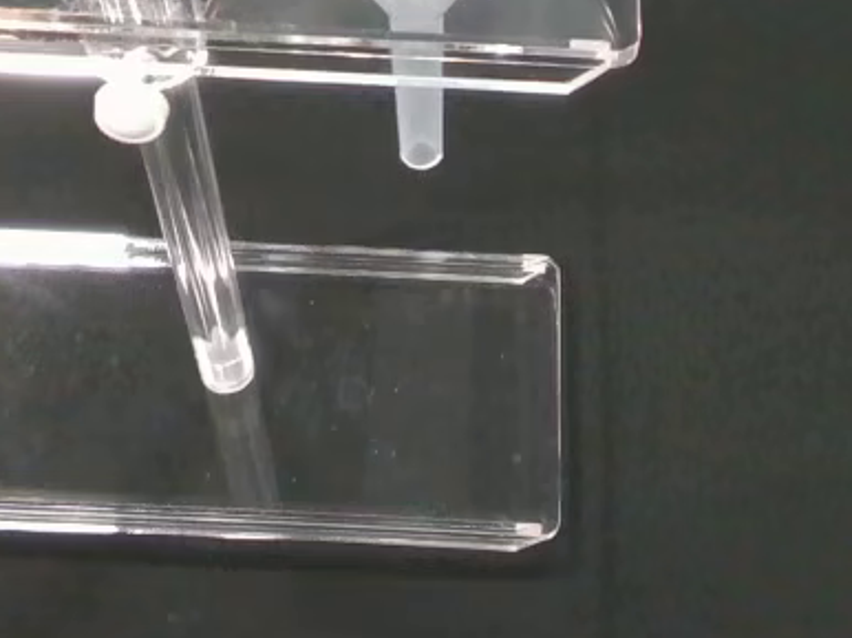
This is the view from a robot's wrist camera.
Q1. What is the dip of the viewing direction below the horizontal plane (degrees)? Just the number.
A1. 57

